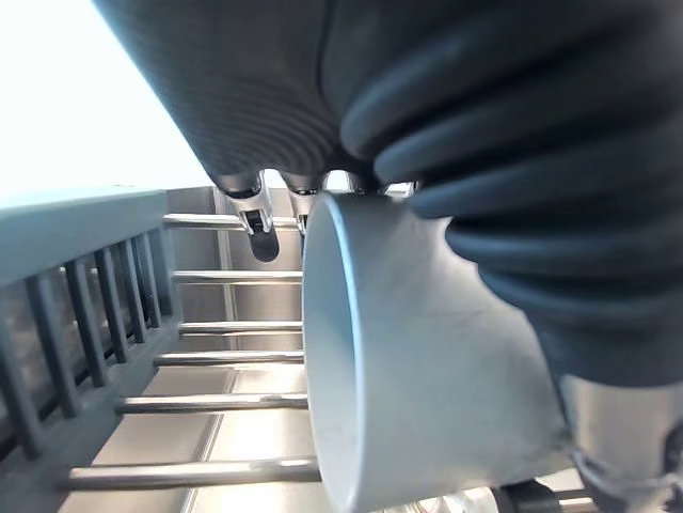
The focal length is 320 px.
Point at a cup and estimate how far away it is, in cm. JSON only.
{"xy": [427, 373], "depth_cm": 7.3}
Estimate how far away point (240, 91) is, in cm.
6.5
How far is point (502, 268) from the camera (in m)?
0.06
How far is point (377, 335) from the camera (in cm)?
7.3
